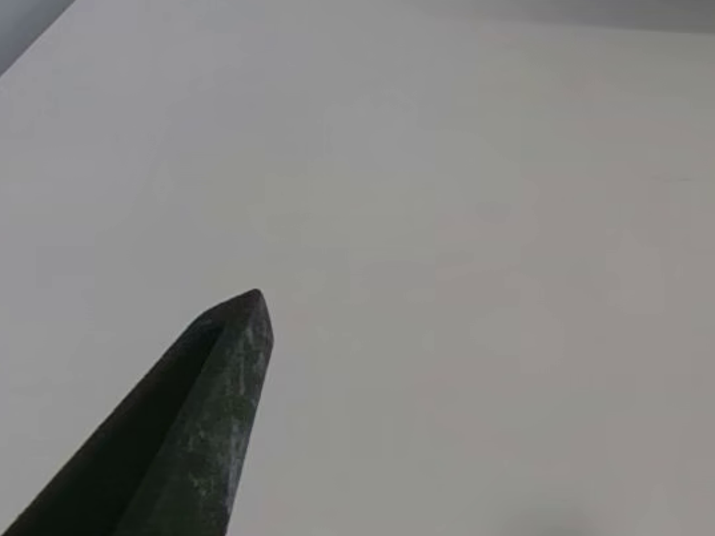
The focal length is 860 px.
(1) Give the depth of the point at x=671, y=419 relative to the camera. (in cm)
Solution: 21.8 centimeters.
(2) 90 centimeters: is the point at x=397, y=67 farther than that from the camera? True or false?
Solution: False.
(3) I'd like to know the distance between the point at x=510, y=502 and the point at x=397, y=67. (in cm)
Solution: 23.1 centimeters.
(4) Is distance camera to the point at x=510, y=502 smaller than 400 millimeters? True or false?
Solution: True.
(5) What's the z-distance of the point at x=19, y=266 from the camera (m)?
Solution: 0.293 meters.
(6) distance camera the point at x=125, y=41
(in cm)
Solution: 41.5 centimeters.
